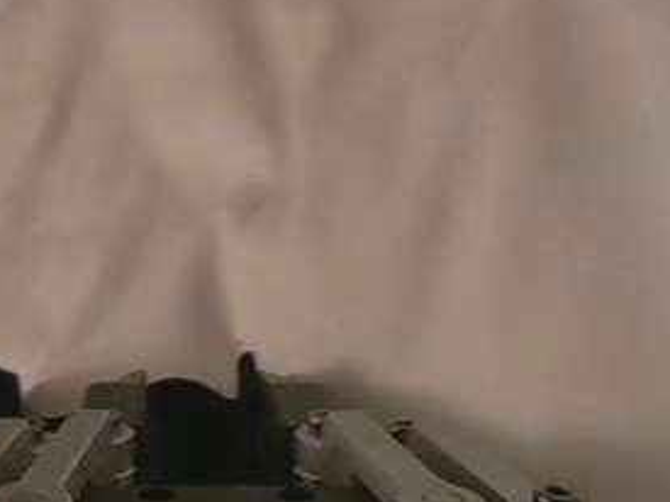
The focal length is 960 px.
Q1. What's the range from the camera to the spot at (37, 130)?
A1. The depth is 41 centimeters.

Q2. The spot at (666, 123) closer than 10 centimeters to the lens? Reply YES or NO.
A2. NO.

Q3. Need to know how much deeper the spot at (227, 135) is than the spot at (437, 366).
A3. Roughly 11 centimeters farther from the camera.

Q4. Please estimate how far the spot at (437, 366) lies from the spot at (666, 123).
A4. The distance is about 7 centimeters.

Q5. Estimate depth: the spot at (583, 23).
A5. The camera is 24 centimeters from the spot at (583, 23).

